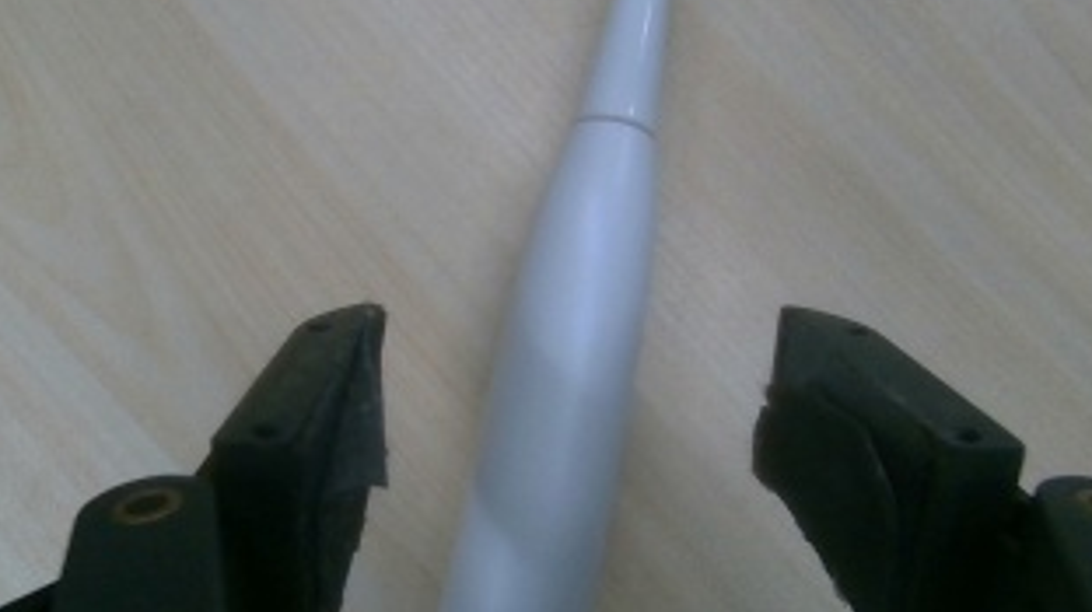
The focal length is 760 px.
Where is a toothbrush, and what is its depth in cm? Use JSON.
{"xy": [530, 543], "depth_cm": 12.3}
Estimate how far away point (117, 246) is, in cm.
15.5
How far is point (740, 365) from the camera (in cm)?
15.1
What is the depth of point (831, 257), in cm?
15.4
